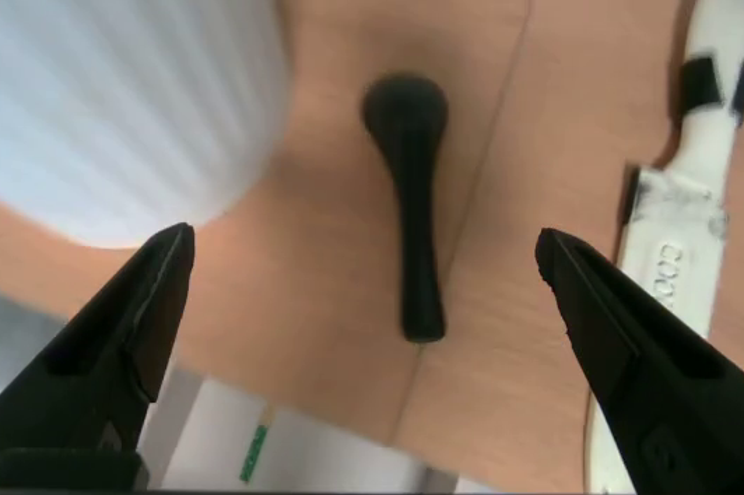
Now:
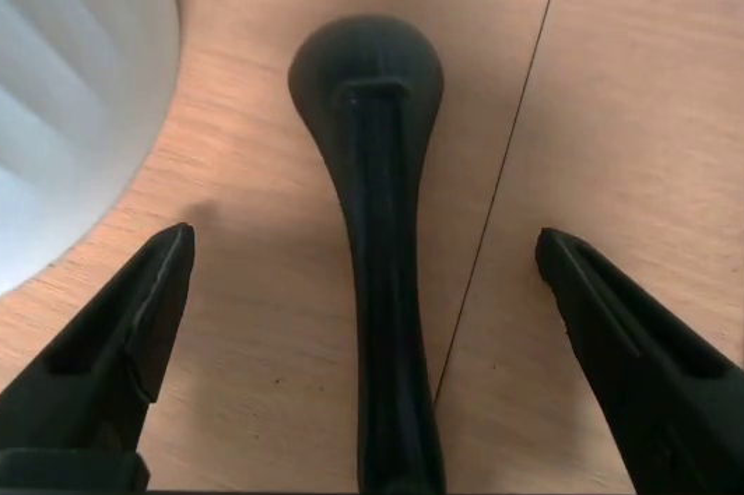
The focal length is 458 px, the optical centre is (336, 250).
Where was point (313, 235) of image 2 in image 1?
[374, 198]
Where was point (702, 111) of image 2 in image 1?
[602, 127]
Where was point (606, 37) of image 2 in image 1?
[548, 81]
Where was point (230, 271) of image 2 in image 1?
[328, 217]
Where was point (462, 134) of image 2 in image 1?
[459, 141]
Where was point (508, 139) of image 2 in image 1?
[486, 143]
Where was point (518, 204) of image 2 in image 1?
[490, 182]
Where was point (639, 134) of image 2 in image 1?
[564, 141]
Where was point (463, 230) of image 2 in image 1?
[458, 195]
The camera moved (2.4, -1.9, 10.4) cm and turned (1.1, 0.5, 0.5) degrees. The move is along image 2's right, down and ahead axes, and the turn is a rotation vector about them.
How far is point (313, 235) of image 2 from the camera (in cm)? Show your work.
Match in image 1: (374, 198)
Lens distortion: small
Without the rotation = (374, 198) rotated by (-1.1, -0.5, -0.5) degrees = (369, 207)
Shift in x = 369 − 313 = 56 px
Pixels from centre = 369 − 336 = 33 px
Depth = (focal length × move right − pixels from centre × move ahead) ÷ shift = (458 × 2.4 − 33 × 10.4) ÷ 56 = (1099.2 − 343.2) ÷ 56 = 756 ÷ 56 = 13.5 cm
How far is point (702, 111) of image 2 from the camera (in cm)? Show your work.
Match in image 1: (602, 127)
Lens distortion: small
Without the rotation = (602, 127) rotated by (-1.1, -0.5, -0.5) degrees = (594, 135)
Shift in x = 594 − 702 = -108 px
Pixels from centre = 594 − 336 = 258 px
Depth = (focal length × move right − pixels from centre × move ahead) ÷ shift = (458 × 2.4 − 258 × 10.4) ÷ (-108) = (1099.2 − 2683.2) ÷ (-108) = -1584 ÷ (-108) = 14.7 cm
